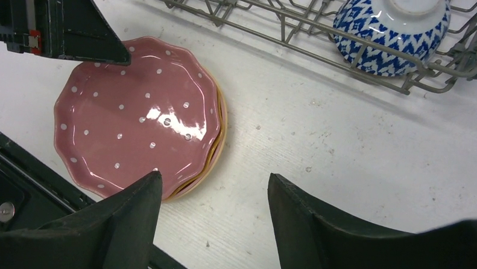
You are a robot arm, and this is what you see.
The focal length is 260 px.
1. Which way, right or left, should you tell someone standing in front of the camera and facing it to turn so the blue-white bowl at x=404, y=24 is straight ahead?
Left.
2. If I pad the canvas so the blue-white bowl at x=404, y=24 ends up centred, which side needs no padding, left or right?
Left.
